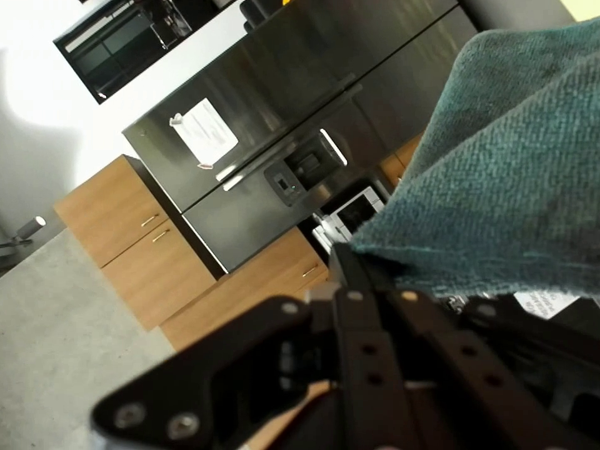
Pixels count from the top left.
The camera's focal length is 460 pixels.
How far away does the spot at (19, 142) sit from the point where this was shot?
5403 millimetres
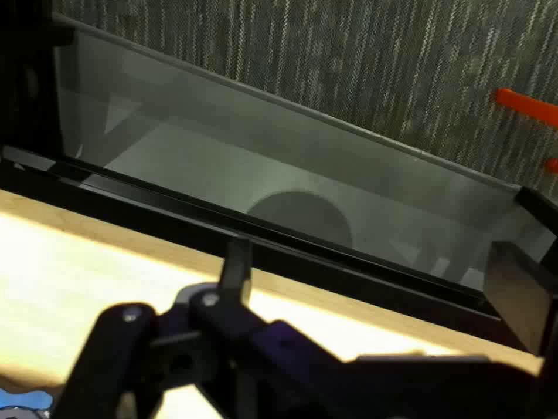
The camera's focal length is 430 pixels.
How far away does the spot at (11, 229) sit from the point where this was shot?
374 millimetres
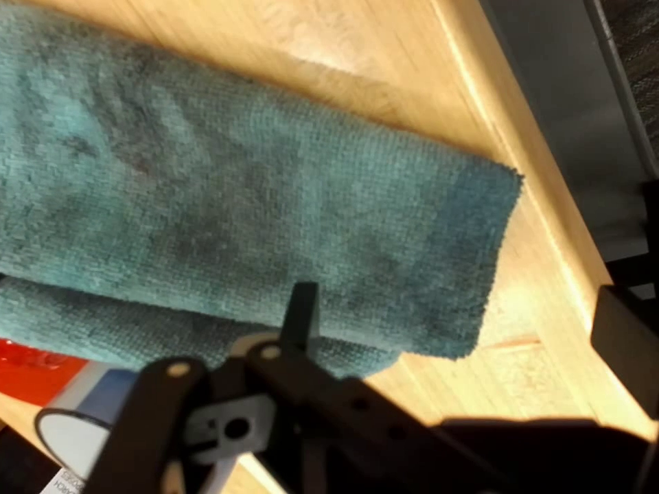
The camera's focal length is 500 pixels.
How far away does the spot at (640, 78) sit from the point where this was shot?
983 millimetres
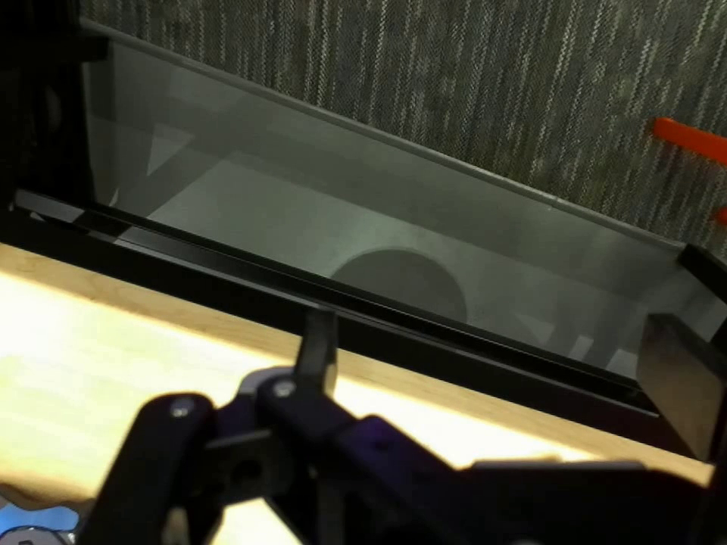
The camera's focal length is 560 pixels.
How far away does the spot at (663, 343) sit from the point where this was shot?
144 millimetres
